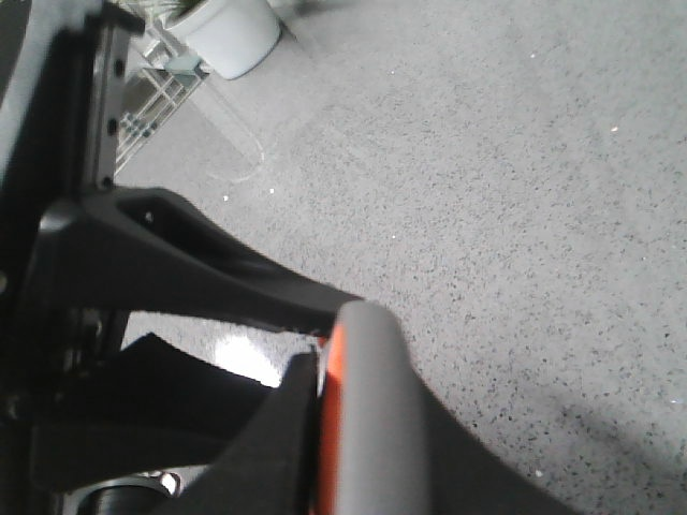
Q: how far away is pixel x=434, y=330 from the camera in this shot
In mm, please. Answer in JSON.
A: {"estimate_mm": 373}
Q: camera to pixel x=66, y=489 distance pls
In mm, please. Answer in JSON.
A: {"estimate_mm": 138}
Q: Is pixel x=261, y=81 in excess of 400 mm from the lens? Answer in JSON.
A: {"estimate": true}
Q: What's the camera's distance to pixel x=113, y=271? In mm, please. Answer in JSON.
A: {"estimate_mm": 114}
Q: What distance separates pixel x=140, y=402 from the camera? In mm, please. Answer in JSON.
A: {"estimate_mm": 129}
